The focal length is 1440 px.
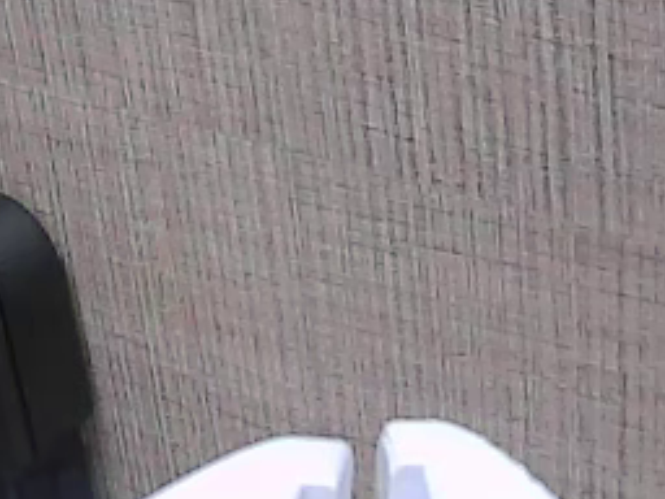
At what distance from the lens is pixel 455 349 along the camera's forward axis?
139mm

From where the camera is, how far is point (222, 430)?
0.542 feet

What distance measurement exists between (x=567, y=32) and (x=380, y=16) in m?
0.019

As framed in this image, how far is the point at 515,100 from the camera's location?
12.2cm

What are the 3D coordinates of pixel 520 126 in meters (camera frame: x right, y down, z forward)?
(0.016, -0.011, 0.123)

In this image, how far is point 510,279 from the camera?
131mm

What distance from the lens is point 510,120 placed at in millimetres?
124

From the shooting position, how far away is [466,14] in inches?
4.78

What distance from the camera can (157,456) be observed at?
0.175m

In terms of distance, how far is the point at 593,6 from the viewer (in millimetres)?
114

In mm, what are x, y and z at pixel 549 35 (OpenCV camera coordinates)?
(18, -18, 117)

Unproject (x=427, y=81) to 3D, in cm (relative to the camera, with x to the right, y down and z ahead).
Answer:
(0.9, -1.5, 12.7)

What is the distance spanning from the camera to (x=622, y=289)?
0.405 ft
